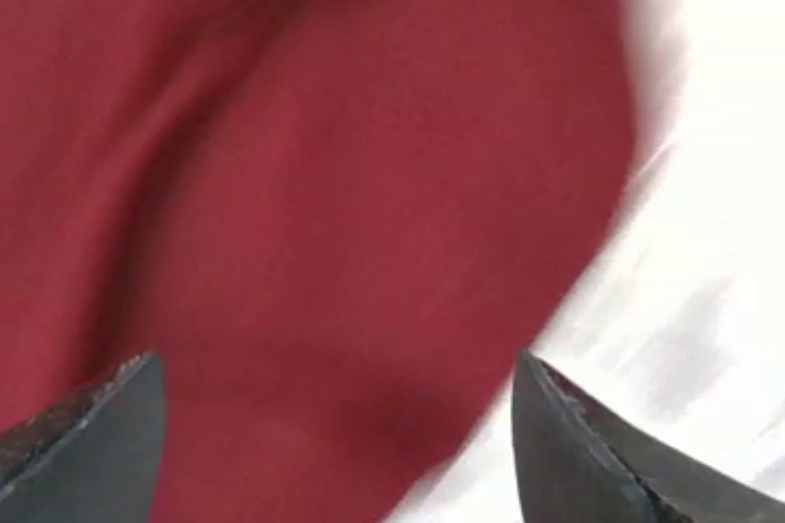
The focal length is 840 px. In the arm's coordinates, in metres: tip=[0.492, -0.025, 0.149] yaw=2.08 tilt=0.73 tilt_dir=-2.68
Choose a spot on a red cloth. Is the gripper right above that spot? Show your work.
Red cloth: pixel (71, 69)
Spot straight below the gripper: (334, 272)
Error right in the image ≈ -0.084 m
Error up in the image ≈ 0.065 m
Image right, in the arm's axes = (cos(yaw), sin(yaw)) = (cos(2.08), sin(2.08)) = (-0.487, 0.873)
Image up, in the arm's axes = (-sin(yaw), cos(yaw)) = (-0.873, -0.487)
Move = error right * image right + error up * image up = -0.084 * (-0.487, 0.873) + 0.065 * (-0.873, -0.487) = (-0.016, -0.105) m
New position = tip + move = (0.492, -0.025) + (-0.016, -0.105) = (0.476, -0.130) m
Length of the move = sqrt((-0.016)^2 + (-0.105)^2) = 0.106 m
Lined up (within 0.02 m)? 0.106 >= 0.02, so no
